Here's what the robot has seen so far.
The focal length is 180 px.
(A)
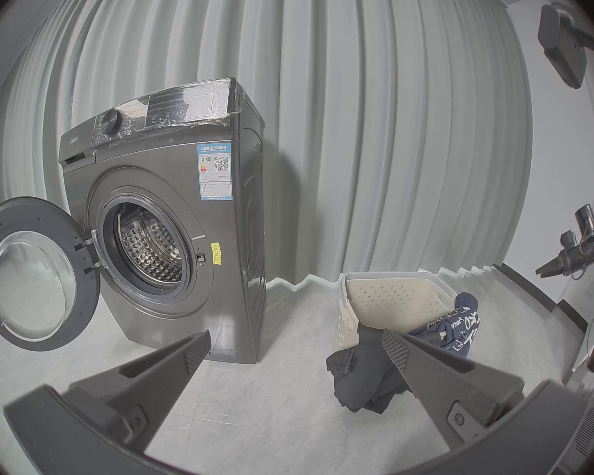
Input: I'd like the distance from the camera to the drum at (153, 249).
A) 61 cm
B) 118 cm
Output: A) 61 cm
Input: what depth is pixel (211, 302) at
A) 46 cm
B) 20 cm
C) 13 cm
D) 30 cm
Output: A) 46 cm
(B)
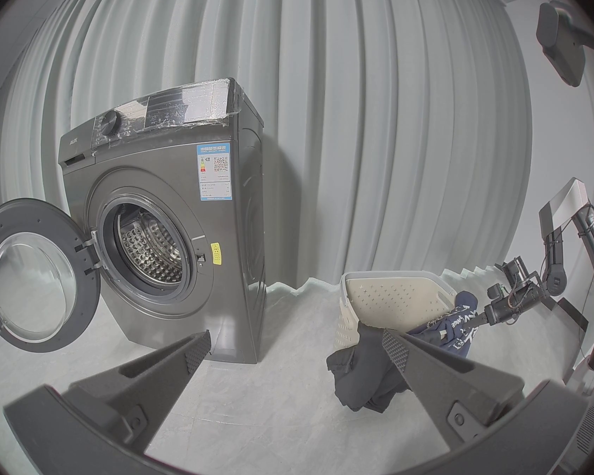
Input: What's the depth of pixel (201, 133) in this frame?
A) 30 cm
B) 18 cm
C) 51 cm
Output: A) 30 cm
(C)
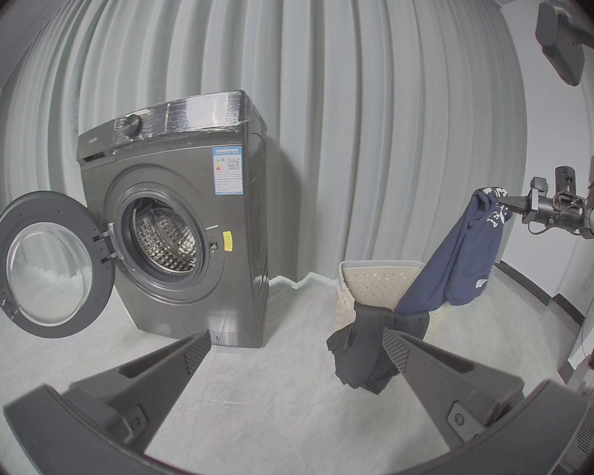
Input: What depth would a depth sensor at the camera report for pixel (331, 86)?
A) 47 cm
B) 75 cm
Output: B) 75 cm
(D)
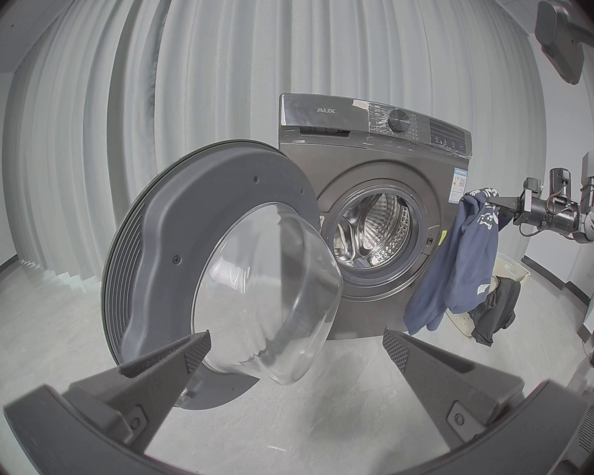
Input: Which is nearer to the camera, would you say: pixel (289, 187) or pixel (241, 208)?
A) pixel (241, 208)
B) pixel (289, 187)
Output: A) pixel (241, 208)
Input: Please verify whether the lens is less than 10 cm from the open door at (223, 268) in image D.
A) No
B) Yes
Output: A) No
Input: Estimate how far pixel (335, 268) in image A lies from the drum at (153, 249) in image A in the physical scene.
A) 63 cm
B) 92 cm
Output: B) 92 cm
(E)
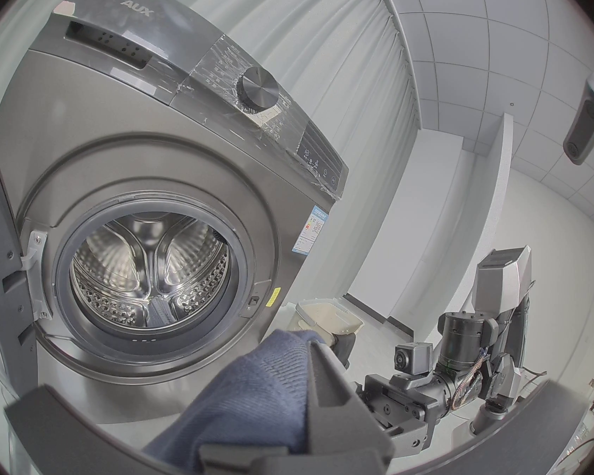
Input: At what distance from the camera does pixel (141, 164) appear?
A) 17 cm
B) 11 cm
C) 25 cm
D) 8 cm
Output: A) 17 cm
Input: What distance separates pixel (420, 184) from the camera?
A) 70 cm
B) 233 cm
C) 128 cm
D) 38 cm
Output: B) 233 cm
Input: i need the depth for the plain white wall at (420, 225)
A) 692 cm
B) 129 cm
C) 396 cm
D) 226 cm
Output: D) 226 cm
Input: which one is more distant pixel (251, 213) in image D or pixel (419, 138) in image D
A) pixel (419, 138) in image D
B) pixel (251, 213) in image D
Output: A) pixel (419, 138) in image D
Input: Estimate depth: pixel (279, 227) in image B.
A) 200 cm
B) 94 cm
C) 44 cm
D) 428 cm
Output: B) 94 cm
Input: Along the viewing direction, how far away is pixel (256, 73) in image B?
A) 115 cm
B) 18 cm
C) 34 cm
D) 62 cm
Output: D) 62 cm
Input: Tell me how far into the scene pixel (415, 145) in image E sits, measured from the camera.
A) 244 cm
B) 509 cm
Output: A) 244 cm
